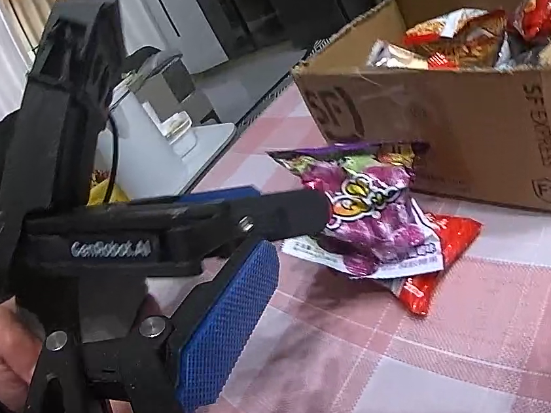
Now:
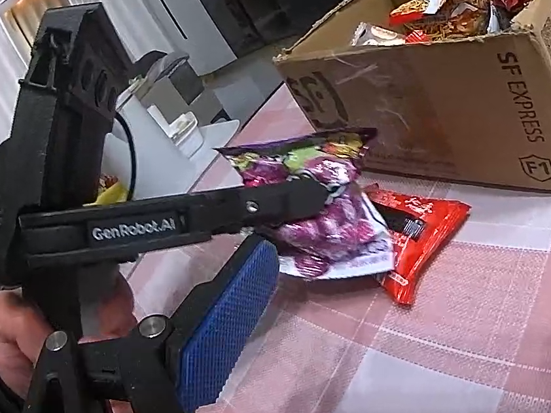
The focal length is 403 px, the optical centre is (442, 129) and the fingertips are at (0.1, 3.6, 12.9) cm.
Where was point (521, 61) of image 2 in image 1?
[545, 93]
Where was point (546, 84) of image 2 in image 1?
out of view
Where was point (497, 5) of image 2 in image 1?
[510, 32]
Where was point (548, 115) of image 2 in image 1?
out of view
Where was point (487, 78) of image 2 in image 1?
[510, 106]
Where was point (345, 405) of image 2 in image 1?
[357, 408]
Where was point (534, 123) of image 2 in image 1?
[550, 149]
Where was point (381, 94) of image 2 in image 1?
[402, 113]
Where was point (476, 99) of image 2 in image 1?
[497, 124]
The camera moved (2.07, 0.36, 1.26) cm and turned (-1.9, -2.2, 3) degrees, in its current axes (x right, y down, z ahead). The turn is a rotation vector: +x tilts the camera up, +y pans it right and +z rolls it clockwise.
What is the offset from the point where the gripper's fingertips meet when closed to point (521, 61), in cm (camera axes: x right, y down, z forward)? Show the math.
In image 1: (545, 93)
Lens distortion: small
Corrected for the turn = (545, 93) rotated by (1.9, 2.2, -3) degrees = (560, 73)
Parallax in x = 560 - 521 = 39 px
Pixels from centre = 560 - 442 = 118 px
Depth = (focal length * move right - pixels from centre * move ahead) / parallax = (403 * 2.07 - 118 * 1.26) / 39 = (834.21 - 148.68) / 39 = 685.53 / 39 = 17.6 cm
Right of the camera = (x - centre x) * depth / focal length = (521 - 442) * 17.6 / 403 = 3.5 cm
Down from the camera = (y - centre y) * depth / focal length = (61 - 129) * 17.6 / 403 = -3.0 cm
Offset = (right, down, depth) - fingertips = (3.5, -3.0, 17.6) - (0.1, 3.6, 12.9) = (3.4, -6.6, 4.7) cm
Would closing now pinch that exact spot? no
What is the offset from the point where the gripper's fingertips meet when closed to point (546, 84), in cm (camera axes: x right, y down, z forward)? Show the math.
In image 1: out of view, so can't triangulate
Depth by eye: about 17.9 cm
Right of the camera: about 4.8 cm
Down from the camera: about -2.1 cm
Offset = (right, down, depth) - fingertips = (4.8, -2.1, 17.9) - (0.1, 3.6, 12.9) = (4.7, -5.7, 5.0) cm
Would closing now pinch that exact spot? no
